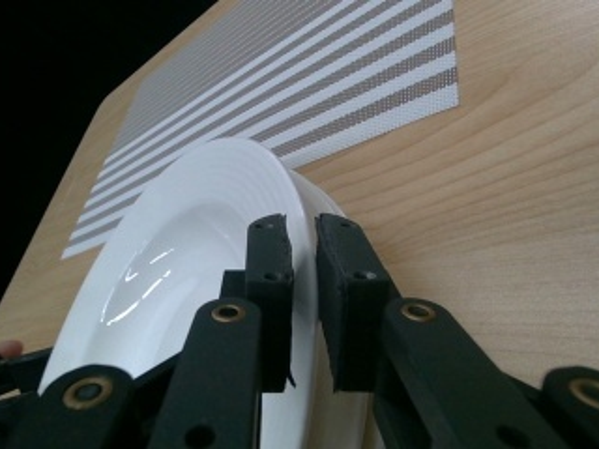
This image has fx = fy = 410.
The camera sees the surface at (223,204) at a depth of 17.9 centimeters.
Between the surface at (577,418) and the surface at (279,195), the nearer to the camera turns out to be the surface at (577,418).
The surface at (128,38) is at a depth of 138.0 centimeters.
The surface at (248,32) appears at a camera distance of 40.5 centimeters.
